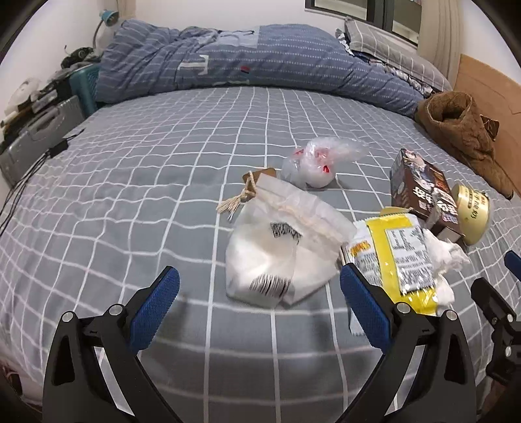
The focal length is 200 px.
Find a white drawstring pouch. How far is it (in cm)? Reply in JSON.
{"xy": [287, 247], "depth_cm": 14.7}
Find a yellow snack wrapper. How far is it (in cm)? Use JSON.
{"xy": [401, 257], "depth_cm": 13.1}
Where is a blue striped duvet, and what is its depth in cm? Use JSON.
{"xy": [244, 62], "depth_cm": 57.3}
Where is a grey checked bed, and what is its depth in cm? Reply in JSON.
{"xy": [163, 169], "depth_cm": 25.7}
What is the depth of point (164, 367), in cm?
9.7
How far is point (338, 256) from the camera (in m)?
0.160
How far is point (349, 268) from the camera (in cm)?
10.0
